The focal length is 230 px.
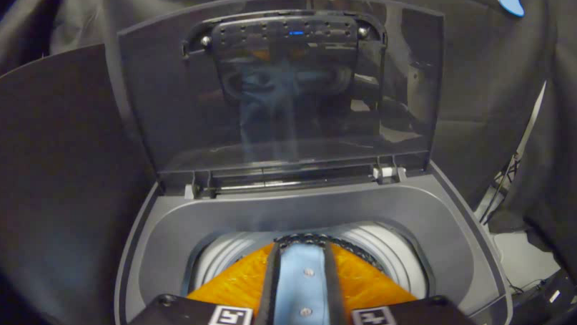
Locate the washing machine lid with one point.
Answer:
(277, 96)

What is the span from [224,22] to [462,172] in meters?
0.772

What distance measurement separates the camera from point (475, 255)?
0.463 ft

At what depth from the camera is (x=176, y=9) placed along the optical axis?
0.306 m

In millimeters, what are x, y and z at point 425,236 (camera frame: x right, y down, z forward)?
(145, 93, 208)

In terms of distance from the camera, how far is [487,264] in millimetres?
129

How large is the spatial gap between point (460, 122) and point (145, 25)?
0.663 metres

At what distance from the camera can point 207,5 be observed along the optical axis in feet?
0.524

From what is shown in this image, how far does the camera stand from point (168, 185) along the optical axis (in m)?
0.266

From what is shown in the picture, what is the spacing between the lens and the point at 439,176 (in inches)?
8.99

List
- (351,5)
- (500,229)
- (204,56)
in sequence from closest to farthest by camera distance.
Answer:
(351,5)
(204,56)
(500,229)

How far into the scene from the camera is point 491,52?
34.1cm

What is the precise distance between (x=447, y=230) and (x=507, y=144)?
69.9cm

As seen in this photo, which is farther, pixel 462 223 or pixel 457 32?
pixel 457 32

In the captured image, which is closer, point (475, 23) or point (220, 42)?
point (220, 42)

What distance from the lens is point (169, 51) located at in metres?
0.185

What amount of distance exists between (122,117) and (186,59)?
0.114 m

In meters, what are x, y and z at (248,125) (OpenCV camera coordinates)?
(-0.043, -0.044, 0.244)

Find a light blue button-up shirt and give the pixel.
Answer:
(304, 311)
